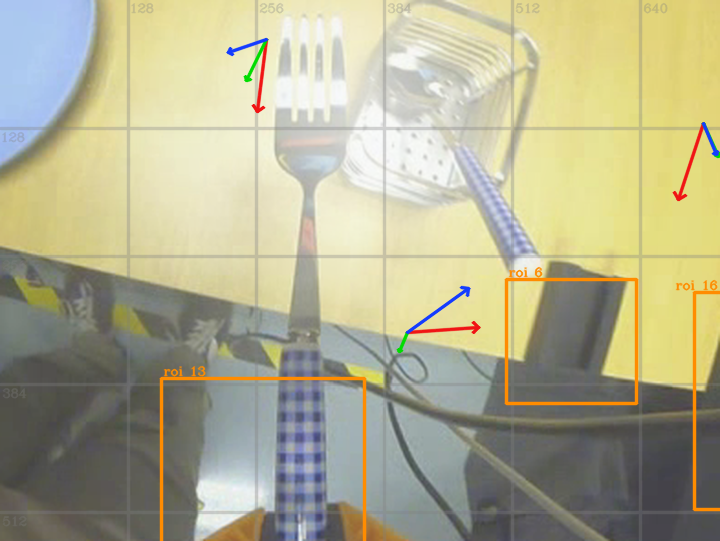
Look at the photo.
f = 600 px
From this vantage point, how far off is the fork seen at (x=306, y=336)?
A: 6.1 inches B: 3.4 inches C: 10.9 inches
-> A
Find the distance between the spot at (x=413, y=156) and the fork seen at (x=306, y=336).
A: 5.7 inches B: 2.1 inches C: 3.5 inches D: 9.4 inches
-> D
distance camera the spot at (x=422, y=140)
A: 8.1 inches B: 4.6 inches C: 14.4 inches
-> C
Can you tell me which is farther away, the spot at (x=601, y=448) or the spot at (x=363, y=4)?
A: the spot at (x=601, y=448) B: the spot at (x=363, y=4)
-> A
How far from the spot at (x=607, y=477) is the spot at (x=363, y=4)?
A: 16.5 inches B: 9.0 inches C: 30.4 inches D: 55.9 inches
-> D
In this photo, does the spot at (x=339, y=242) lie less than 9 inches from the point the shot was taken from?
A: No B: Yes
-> A
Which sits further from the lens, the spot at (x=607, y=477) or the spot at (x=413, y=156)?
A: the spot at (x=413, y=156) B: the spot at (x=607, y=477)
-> B
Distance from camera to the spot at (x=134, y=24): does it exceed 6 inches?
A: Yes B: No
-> A
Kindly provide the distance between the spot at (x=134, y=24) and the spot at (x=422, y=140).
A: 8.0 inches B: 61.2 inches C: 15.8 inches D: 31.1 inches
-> A
